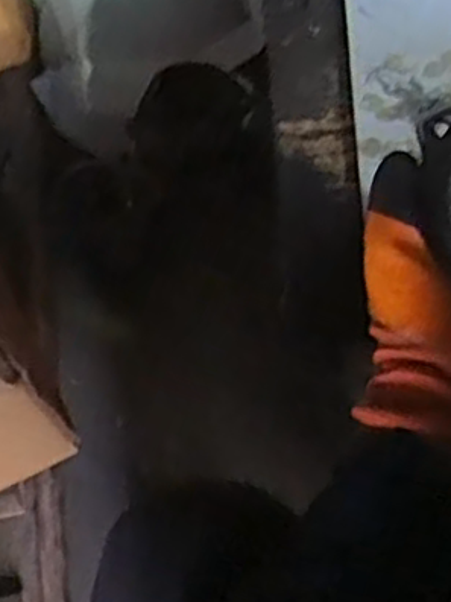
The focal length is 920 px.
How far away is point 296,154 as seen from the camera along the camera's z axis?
770mm

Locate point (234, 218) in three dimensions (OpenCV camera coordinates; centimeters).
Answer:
(1.1, -8.3, 94.2)

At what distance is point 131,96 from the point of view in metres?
1.089

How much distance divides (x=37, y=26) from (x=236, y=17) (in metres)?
0.230

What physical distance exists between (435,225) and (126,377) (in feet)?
2.123

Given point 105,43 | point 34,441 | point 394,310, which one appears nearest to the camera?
point 394,310

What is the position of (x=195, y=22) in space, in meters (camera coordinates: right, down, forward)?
(-0.034, -0.329, 1.122)

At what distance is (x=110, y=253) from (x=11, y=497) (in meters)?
0.296

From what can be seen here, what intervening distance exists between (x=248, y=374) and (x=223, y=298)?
0.089 meters

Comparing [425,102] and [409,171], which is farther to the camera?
[425,102]

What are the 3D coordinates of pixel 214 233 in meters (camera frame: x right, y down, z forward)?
(-0.010, -0.069, 0.957)

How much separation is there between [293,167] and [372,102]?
0.098m

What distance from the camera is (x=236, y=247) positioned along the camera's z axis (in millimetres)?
961

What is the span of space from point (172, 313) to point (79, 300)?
4.00 inches

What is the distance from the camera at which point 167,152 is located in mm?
988

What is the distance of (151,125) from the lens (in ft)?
3.230

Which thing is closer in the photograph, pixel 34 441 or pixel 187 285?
pixel 34 441

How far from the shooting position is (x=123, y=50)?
110.3 centimetres

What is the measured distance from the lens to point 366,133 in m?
0.786

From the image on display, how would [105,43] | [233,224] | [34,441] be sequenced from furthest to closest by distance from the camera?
[105,43] > [233,224] > [34,441]

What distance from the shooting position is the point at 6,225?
0.972m

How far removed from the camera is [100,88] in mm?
1088

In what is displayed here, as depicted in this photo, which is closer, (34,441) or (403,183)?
(403,183)
